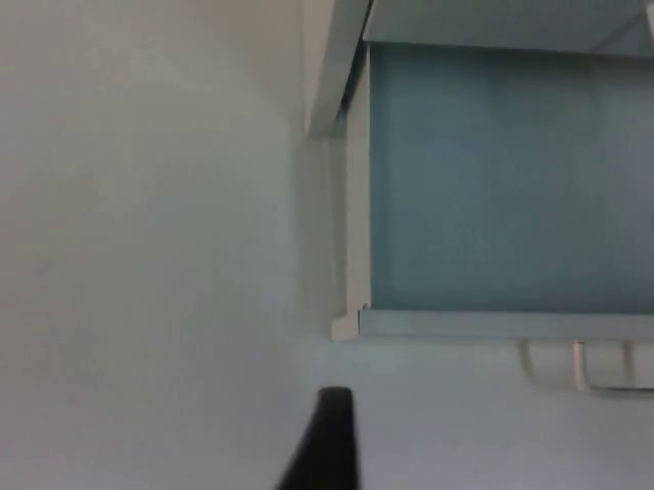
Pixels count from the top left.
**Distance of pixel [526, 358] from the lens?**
approximately 36.3 centimeters

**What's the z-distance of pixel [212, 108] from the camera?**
approximately 38.2 centimeters

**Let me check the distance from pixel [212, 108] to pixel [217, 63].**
approximately 3.2 centimeters

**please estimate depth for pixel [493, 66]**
approximately 37.5 centimeters

